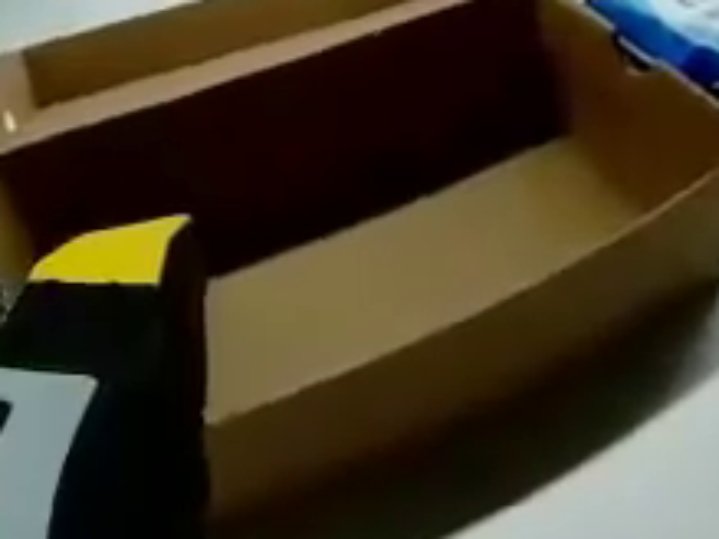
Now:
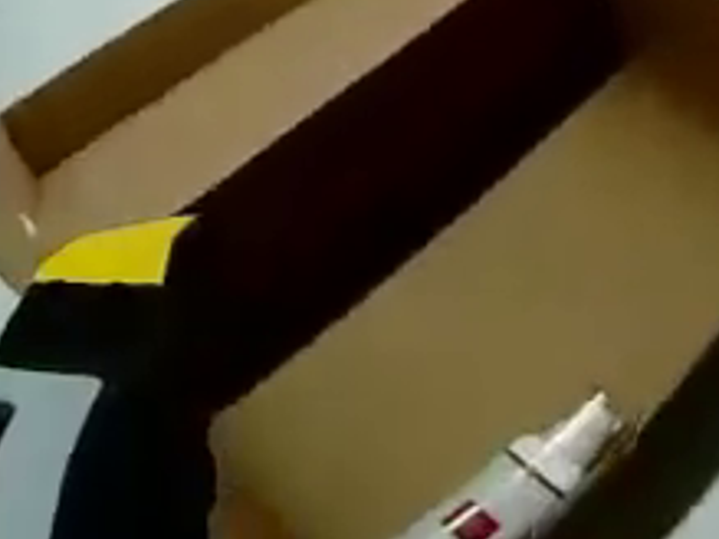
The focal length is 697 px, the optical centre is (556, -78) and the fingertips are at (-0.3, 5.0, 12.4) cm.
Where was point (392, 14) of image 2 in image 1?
[342, 33]
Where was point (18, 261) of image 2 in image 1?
out of view
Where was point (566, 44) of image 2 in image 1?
[504, 101]
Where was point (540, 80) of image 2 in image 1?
[475, 125]
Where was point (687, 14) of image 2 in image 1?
[599, 83]
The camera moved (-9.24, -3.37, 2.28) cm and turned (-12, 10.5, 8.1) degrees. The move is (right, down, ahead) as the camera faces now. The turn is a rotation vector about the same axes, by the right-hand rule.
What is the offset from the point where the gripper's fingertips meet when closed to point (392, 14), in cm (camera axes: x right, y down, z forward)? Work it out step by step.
Match in image 1: (342, 33)
Lens distortion: small
With the camera's turn undone = (342, 33) rotated by (12, -10.5, -8.1) degrees = (206, -71)
Shift in x = 206 − 392 = -186 px
Pixels from centre = 206 − 556 = -350 px
Depth = (focal length × move right − pixels from centre × move ahead) / shift = (697 × (-9.24) − (-350) × 2.28) / (-186) = (-6440.28 − (-798)) / (-186) = -5642.28 / (-186) = 30.3 cm
Right of the camera ≈ -7.3 cm
Down from the camera ≈ 4.1 cm
From the fingertips = (right, down, depth) − fingertips = (-7.3, 4.1, 30.3) − (-0.3, 5.0, 12.4) = (-7.0, -0.9, 17.9) cm
Is that point where the fingertips would close? no
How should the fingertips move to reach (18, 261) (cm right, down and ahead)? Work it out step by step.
Match in image 1: out of view, so can't triangulate
Depth ≈ 17.3 cm
Right of the camera ≈ -19.6 cm
Down from the camera ≈ 12.3 cm
From the fingertips = (right, down, depth) − fingertips = (-19.6, 12.3, 17.3) − (-0.3, 5.0, 12.4) = (-19.3, 7.3, 4.9) cm
Is that point where the fingertips would close? no
